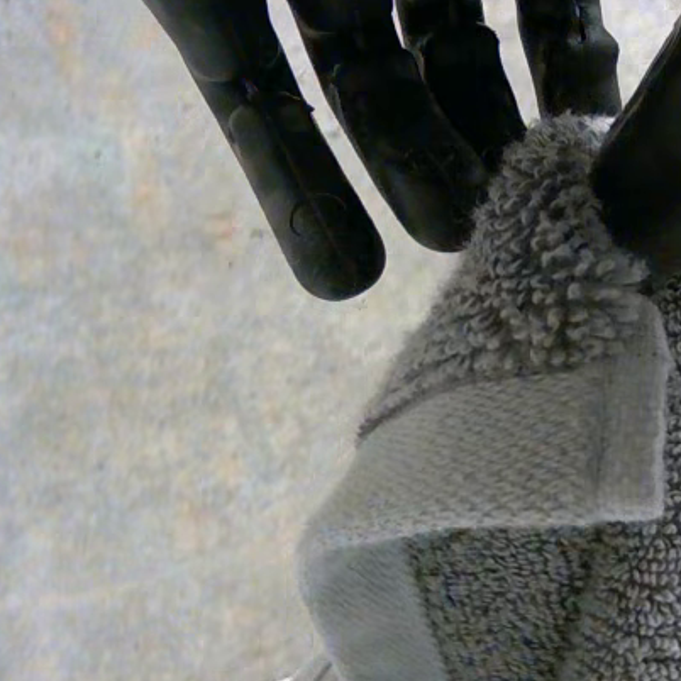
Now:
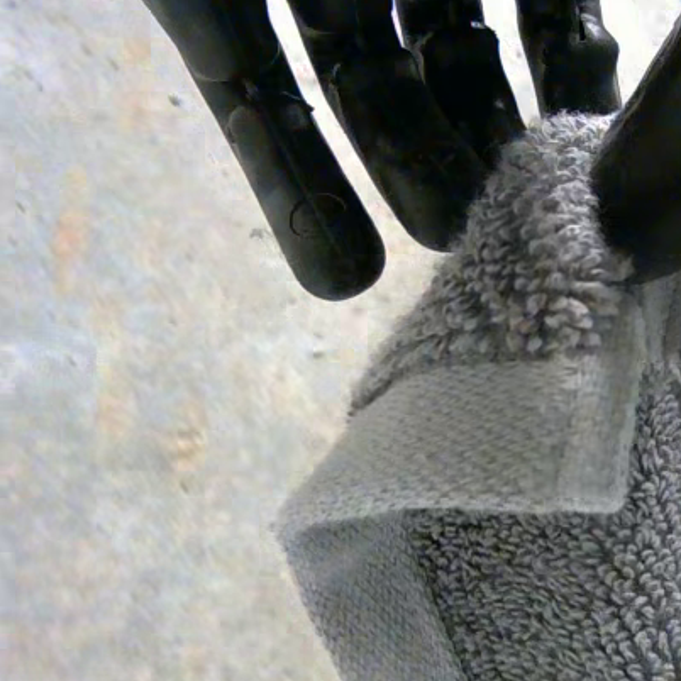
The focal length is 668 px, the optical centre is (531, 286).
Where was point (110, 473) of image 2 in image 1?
[160, 255]
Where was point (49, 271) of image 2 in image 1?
[53, 65]
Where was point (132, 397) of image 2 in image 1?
[164, 184]
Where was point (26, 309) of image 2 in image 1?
[40, 104]
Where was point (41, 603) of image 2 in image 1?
[127, 369]
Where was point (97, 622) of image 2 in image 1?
[179, 383]
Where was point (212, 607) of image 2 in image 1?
[278, 367]
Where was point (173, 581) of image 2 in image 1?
[238, 347]
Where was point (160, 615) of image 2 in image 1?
[232, 376]
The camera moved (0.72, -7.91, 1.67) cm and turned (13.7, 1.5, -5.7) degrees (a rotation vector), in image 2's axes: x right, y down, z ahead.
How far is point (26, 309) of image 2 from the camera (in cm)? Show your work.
Same point in image 1: (40, 104)
Lens distortion: too large to triangulate
Depth by eye ≈ 55.2 cm
